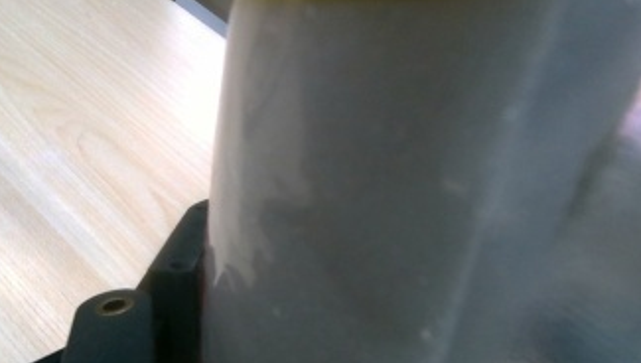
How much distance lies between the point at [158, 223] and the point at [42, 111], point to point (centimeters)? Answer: 12.1 cm
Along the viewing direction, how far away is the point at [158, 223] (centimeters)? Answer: 25.8 cm
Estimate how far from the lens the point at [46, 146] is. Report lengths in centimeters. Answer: 25.8 cm
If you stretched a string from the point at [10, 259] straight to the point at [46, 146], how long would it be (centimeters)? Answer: 9.5 cm
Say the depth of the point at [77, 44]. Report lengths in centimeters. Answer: 38.2 cm
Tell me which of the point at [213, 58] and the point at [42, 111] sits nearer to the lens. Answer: The point at [42, 111]
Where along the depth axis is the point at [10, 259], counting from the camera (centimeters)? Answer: 18.8 cm
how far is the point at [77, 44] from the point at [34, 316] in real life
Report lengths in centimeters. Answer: 29.6 cm
